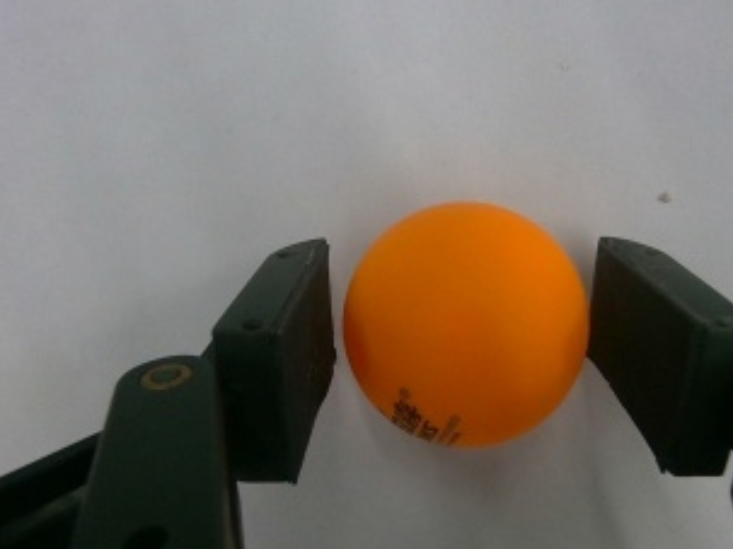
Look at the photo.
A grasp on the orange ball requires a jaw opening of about 3.6 cm.
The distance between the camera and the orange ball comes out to 7.4 cm.
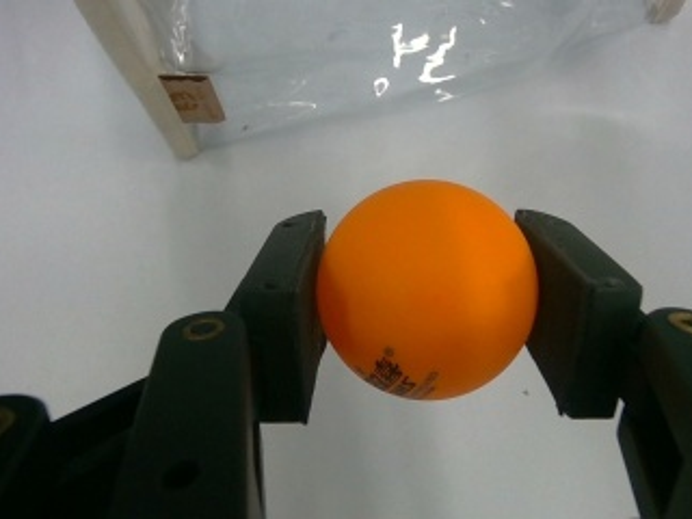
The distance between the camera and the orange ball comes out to 7.9 cm.
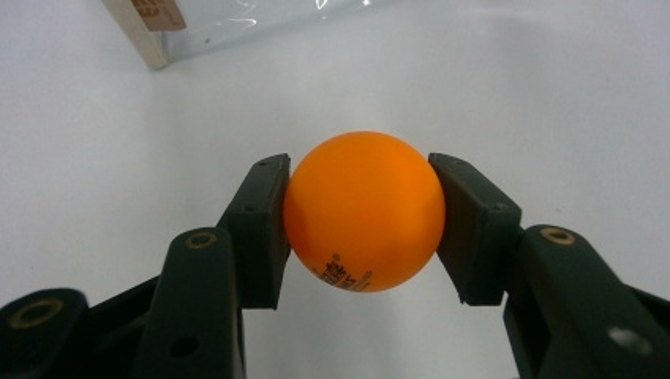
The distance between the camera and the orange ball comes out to 7.9 cm.
